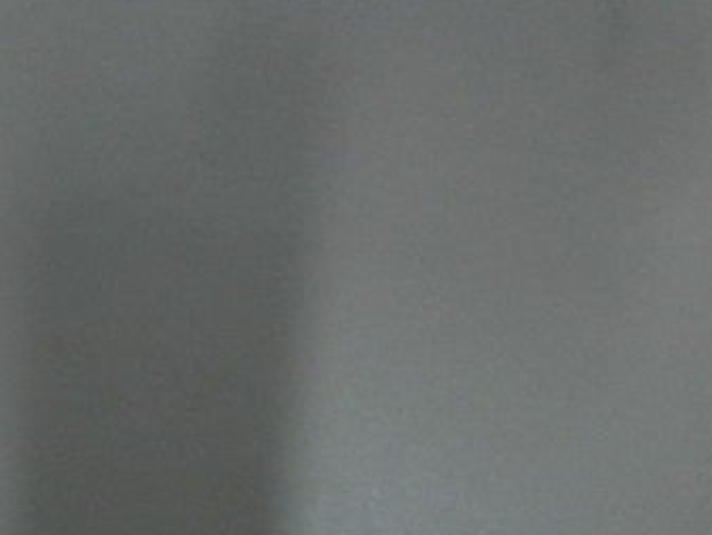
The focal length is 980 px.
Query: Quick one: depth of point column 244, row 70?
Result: Approx. 0.334 m.
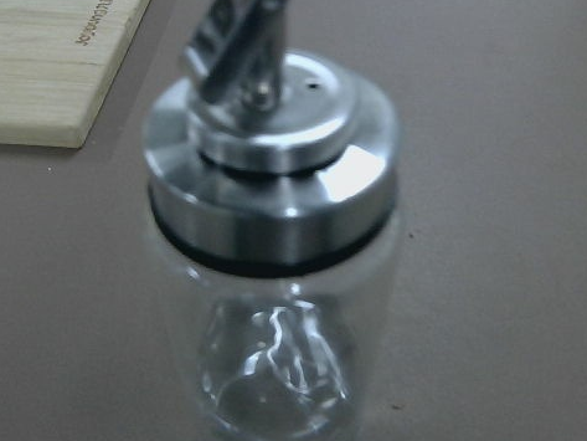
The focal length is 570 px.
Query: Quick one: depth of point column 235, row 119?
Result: Approx. 0.143 m.
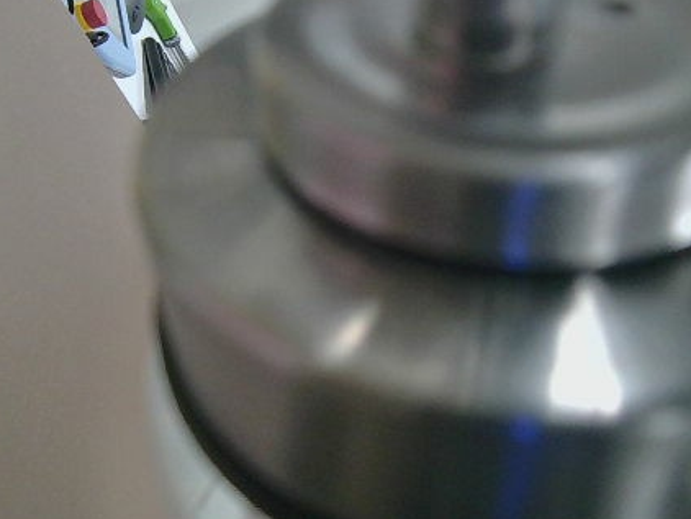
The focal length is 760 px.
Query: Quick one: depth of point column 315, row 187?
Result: Approx. 0.229 m.
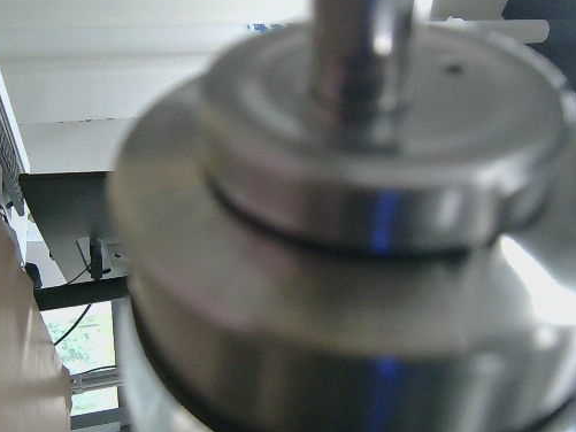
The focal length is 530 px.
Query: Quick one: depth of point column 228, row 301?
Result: Approx. 0.140 m.
